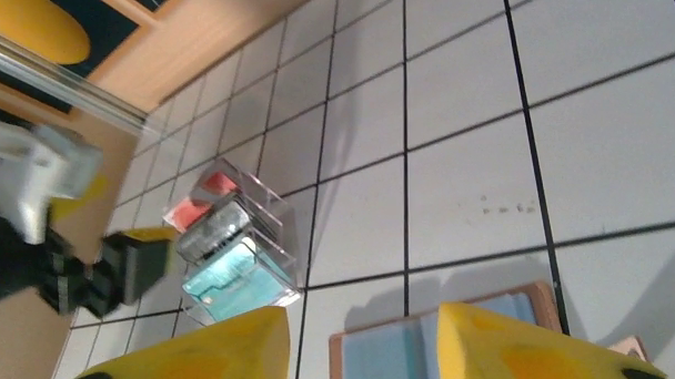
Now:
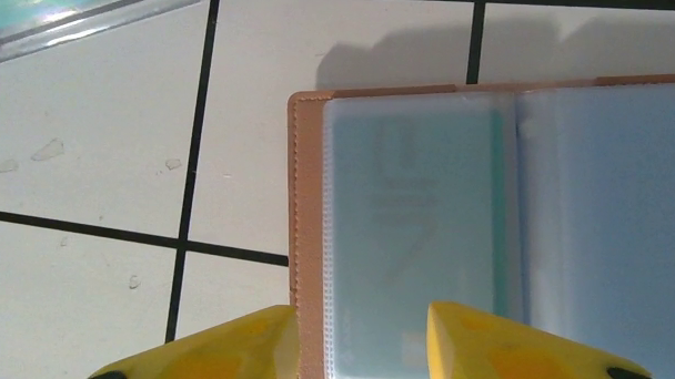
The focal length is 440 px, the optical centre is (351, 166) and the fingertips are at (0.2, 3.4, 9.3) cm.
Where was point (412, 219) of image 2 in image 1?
out of view
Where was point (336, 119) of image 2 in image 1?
[346, 345]
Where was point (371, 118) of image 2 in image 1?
[359, 342]
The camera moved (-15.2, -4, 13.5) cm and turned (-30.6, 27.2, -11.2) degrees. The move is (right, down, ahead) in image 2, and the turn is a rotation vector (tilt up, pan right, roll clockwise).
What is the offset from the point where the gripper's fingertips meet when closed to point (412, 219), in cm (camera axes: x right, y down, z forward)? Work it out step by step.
Same point in image 1: out of view, so can't triangulate
Estimated depth ~ 14.2 cm
Right of the camera = (x - centre x) * depth / focal length = (412 - 351) * 14.2 / 440 = 2.0 cm
Down from the camera = (y - centre y) * depth / focal length = (219 - 166) * 14.2 / 440 = 1.7 cm
Offset = (right, down, depth) - fingertips = (2.0, 1.7, 14.2) - (0.2, 3.4, 9.3) = (1.8, -1.7, 4.9) cm
Would closing now pinch that exact spot? no
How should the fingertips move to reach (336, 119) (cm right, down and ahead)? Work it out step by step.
Same point in image 1: (346, 345)
Lens distortion: small
Corrected for the turn = (346, 345) rotated by (30.6, -27.2, 11.2) degrees = (108, 77)
Shift in x = 108 - 336 = -228 px
Pixels from centre = 108 - 351 = -243 px
Depth = (focal length * move right - pixels from centre * move ahead) / shift = (440 * (-15.2) - (-243) * 13.5) / (-228) = (-6688 - (-3280.5)) / (-228) = -3407.5 / (-228) = 14.9 cm
Right of the camera = (x - centre x) * depth / focal length = (336 - 351) * 14.9 / 440 = -0.5 cm
Down from the camera = (y - centre y) * depth / focal length = (119 - 166) * 14.9 / 440 = -1.6 cm
Offset = (right, down, depth) - fingertips = (-0.5, -1.6, 14.9) - (0.2, 3.4, 9.3) = (-0.7, -5.0, 5.6) cm
Would closing now pinch that exact spot? no
